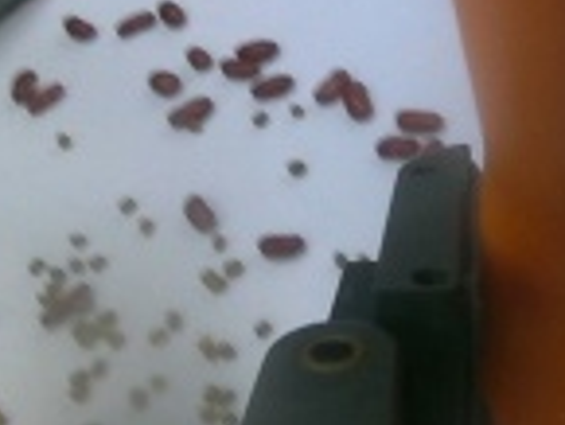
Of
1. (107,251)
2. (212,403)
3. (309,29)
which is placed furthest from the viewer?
(309,29)

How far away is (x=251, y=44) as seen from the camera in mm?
326

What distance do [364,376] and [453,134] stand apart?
0.708 feet

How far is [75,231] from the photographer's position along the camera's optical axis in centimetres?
30.7

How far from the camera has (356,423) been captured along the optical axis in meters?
0.063

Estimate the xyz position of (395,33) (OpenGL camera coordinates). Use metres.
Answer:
(0.042, 0.066, -0.311)

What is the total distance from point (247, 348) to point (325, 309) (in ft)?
0.081

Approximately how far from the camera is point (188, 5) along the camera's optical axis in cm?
35.9

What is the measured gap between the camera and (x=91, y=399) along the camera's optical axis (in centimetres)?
26.6

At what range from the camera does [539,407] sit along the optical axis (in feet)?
0.281

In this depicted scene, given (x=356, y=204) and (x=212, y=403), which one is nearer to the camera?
(x=212, y=403)

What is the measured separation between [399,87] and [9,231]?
0.142 meters

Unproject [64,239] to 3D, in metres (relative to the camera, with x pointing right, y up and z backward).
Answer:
(-0.070, -0.008, -0.307)

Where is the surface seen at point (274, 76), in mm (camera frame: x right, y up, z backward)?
(-2, 50, -313)

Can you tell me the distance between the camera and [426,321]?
7.5 cm

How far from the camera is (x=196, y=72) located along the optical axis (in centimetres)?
33.4

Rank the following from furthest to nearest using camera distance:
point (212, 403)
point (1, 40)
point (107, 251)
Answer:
point (1, 40) > point (107, 251) > point (212, 403)

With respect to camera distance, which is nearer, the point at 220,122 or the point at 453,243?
the point at 453,243

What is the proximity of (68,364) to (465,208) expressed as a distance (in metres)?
0.208

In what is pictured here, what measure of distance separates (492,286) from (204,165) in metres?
0.225

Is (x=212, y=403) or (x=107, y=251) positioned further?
(x=107, y=251)

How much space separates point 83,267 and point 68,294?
0.034ft

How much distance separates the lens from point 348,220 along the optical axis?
27.0 cm
